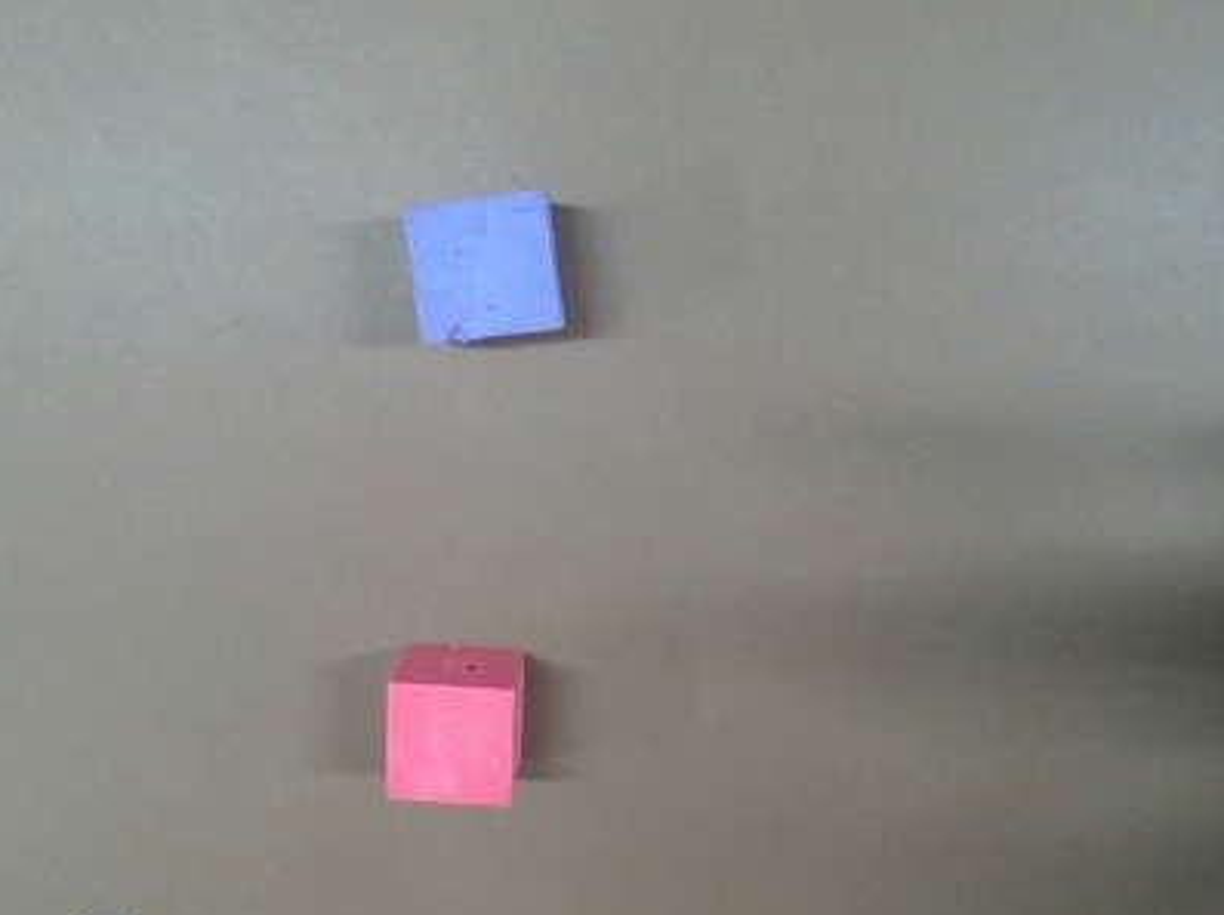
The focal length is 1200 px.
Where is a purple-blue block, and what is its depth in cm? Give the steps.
Location: (482, 251)
Opposite edges: (415, 278), (555, 259)
Size in the image = √((555 − 415)² + (278 − 259)²) = 141 px
Physical size ≈ 6.1 cm
Distance = focal length × physical size ÷ size in the image = 1200 × 6.1 ÷ 141 = 51.9 cm
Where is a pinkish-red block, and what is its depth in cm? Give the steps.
Location: (454, 691)
Opposite edges: (447, 801), (459, 644)
Size in the image = √((459 − 447)² + (801 − 644)²) = 157 px
Physical size ≈ 7.9 cm
Distance = focal length × physical size ÷ size in the image = 1200 × 7.9 ÷ 157 = 60.4 cm
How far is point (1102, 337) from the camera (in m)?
0.57
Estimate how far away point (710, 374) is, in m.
0.57
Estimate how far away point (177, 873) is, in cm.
64.0
